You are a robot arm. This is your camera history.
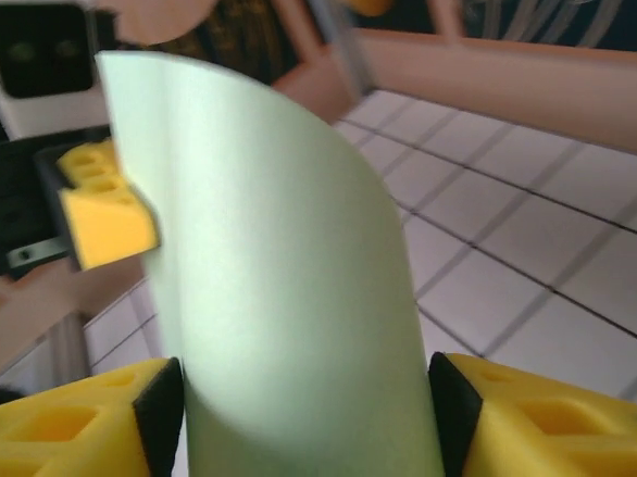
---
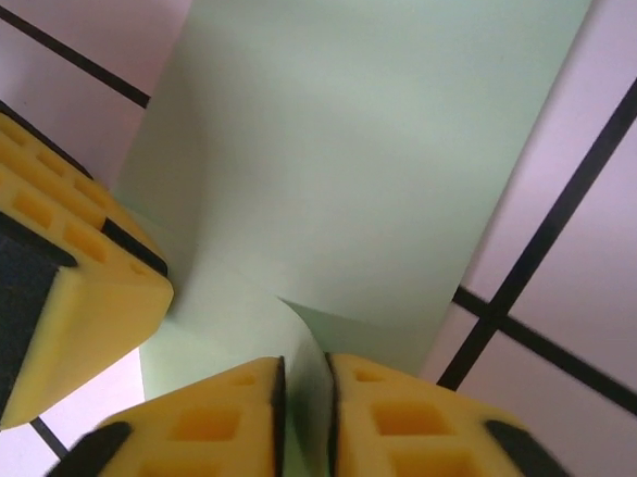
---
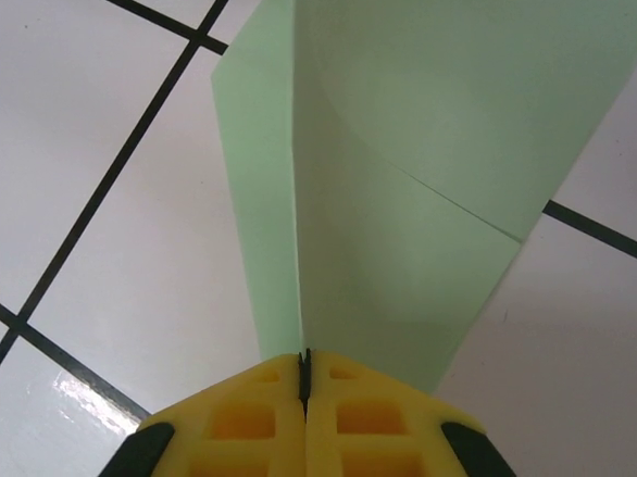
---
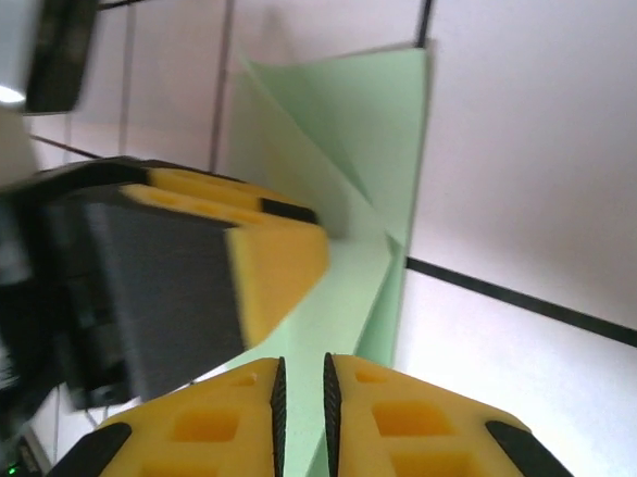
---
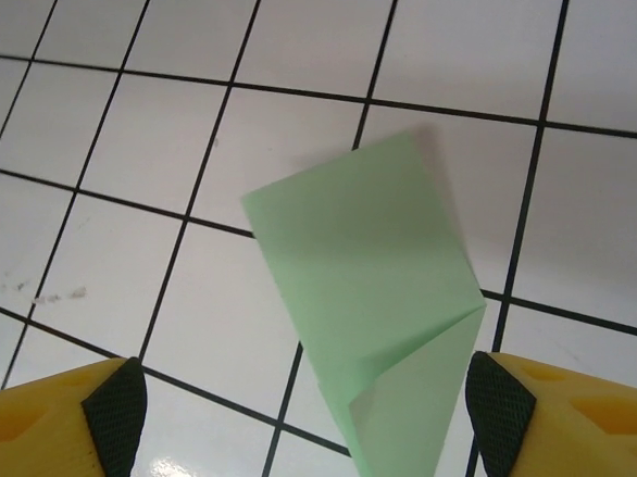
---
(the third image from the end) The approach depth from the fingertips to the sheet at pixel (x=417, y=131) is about 46 mm.
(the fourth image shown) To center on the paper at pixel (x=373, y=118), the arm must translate right.
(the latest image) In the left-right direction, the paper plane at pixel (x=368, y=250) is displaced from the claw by 39 mm right.
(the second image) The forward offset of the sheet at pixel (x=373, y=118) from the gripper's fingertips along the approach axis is 35 mm.
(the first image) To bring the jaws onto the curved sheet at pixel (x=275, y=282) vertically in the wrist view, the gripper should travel 30 mm up.
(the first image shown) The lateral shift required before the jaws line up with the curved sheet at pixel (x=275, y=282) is 6 mm left.
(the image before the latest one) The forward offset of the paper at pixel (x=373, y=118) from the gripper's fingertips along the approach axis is 75 mm.
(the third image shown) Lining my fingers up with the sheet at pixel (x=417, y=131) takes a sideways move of 30 mm right.
